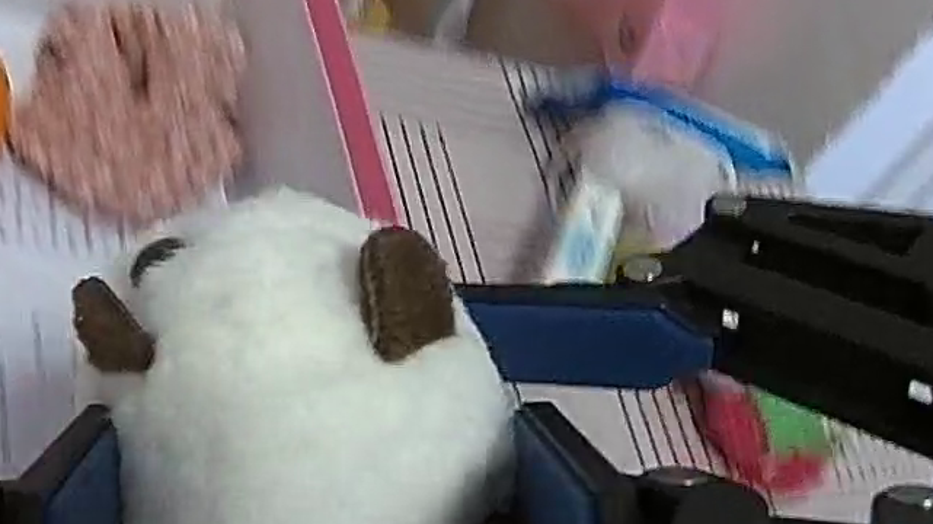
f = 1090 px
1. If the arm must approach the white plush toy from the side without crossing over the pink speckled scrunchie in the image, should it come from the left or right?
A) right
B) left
A
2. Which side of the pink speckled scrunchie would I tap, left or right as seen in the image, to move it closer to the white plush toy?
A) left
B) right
A
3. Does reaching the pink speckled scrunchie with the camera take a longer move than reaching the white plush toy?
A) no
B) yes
B
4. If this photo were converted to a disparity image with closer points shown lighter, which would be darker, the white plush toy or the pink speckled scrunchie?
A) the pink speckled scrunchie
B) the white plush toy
A
